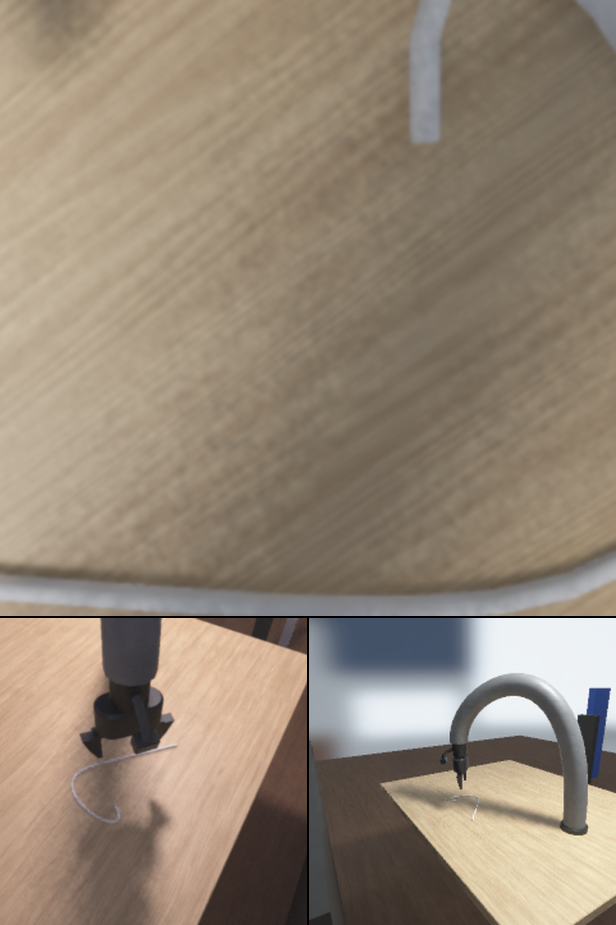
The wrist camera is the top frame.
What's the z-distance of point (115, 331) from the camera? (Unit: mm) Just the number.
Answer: 195
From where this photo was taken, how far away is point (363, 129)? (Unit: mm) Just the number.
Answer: 188
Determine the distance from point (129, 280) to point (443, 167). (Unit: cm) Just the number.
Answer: 6.4
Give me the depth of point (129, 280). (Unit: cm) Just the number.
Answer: 19.2
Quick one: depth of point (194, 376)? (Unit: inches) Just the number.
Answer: 7.9
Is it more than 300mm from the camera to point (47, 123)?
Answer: no
